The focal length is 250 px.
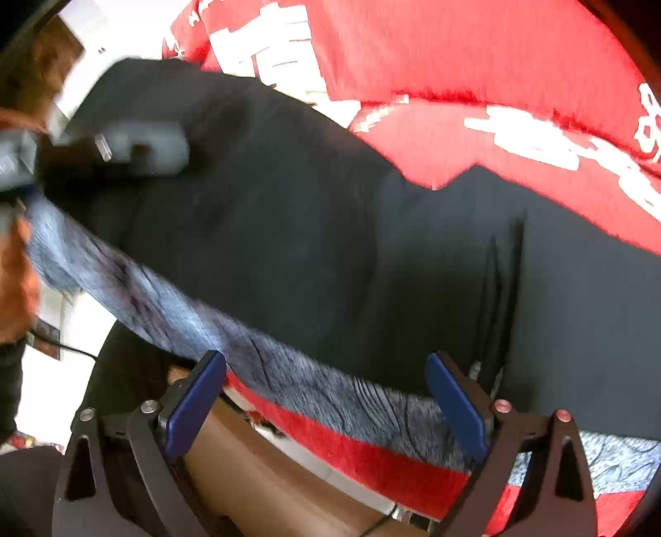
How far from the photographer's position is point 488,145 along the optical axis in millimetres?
199

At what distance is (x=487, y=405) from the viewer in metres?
0.07

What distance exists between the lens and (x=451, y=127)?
238mm

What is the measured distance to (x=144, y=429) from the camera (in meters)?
0.05

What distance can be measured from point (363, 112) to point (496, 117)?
0.708ft

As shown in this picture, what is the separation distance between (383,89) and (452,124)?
0.726 feet

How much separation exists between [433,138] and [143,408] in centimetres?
32.4

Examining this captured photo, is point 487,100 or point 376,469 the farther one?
point 487,100

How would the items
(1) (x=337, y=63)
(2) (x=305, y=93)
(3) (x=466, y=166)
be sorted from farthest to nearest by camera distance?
(2) (x=305, y=93) > (1) (x=337, y=63) > (3) (x=466, y=166)

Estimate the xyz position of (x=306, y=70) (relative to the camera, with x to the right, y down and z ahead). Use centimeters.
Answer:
(-3.9, -46.6, 41.7)

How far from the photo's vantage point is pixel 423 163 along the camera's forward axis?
211 mm

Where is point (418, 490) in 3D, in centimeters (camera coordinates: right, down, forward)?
(5.6, 12.3, 10.6)

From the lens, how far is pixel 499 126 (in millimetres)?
218

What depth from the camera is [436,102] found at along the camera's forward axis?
0.31 metres

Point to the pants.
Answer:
(372, 248)

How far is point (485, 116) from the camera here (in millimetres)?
241

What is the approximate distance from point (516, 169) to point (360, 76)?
0.38m

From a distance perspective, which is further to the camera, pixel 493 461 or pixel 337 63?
pixel 337 63

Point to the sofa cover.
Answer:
[475,62]
